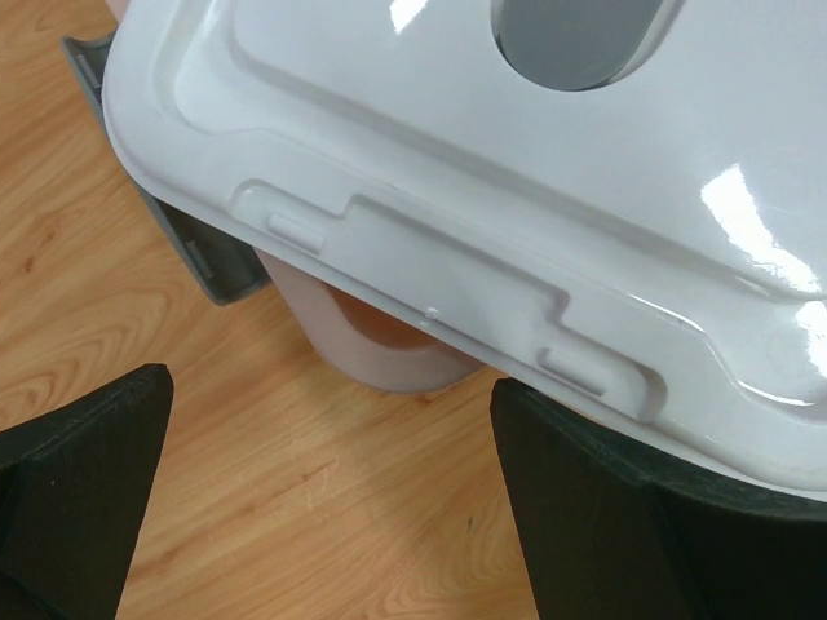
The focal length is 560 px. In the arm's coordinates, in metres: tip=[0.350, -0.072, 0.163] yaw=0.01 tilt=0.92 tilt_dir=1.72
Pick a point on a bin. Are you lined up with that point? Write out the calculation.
Bin: pixel (381, 355)
Where the gripper would land if lowered vertically: (382, 362)
Offset right in the image ≈ 0.013 m
Offset up in the image ≈ 0.008 m
Image right, in the arm's axes = (cos(yaw), sin(yaw)) = (cos(0.01), sin(0.01)) = (1.000, 0.010)
Image up, in the arm's axes = (-sin(yaw), cos(yaw)) = (-0.010, 1.000)
Move = offset right · image right + offset up · image up = 0.013 · (1.000, 0.010) + 0.008 · (-0.010, 1.000) = (0.013, 0.008) m
Goal = tip + move = (0.350, -0.072) + (0.013, 0.008) = (0.363, -0.064) m
Distance to move = √(0.013² + 0.008²) = 0.015 m
Lined up (within 0.02 m)? 0.015 < 0.02, so yes
